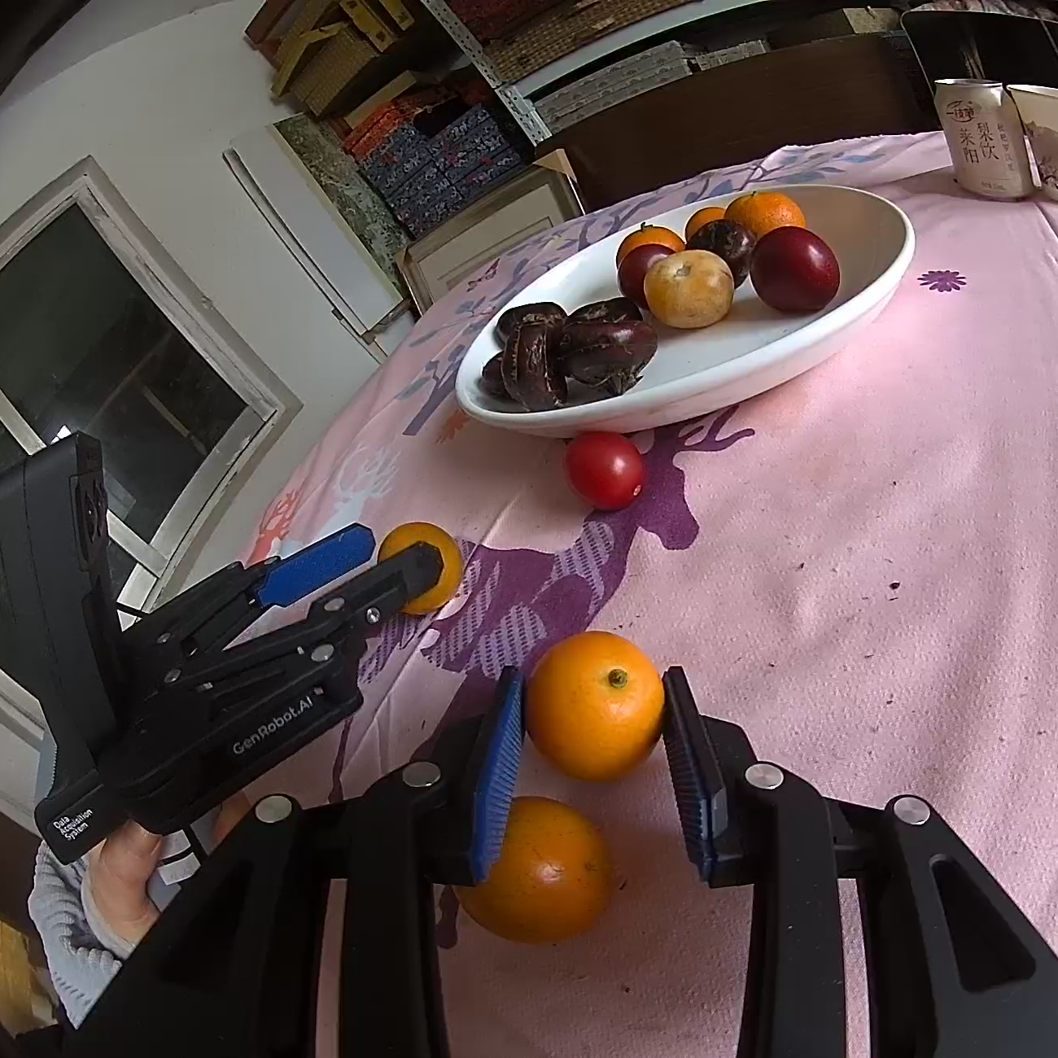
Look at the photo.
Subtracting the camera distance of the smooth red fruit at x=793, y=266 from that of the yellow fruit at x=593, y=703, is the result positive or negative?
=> negative
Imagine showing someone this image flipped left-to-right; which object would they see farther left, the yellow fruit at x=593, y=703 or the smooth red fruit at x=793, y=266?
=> the smooth red fruit
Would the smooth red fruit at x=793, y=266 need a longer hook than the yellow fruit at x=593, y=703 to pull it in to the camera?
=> yes
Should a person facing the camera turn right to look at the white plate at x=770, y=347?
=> no
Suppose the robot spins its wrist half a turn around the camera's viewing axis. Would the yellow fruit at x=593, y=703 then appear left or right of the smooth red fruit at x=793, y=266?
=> right
